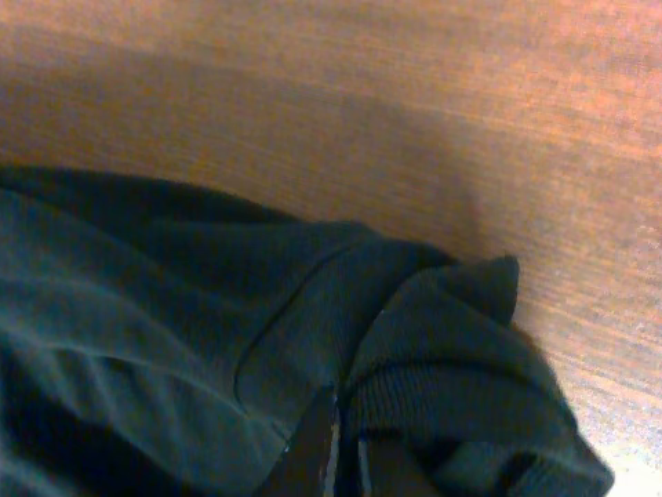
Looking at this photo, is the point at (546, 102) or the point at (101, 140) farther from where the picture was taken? the point at (101, 140)
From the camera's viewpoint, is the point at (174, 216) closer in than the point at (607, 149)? no
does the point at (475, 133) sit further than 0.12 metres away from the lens yes
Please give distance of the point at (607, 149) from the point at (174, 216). 0.211 metres
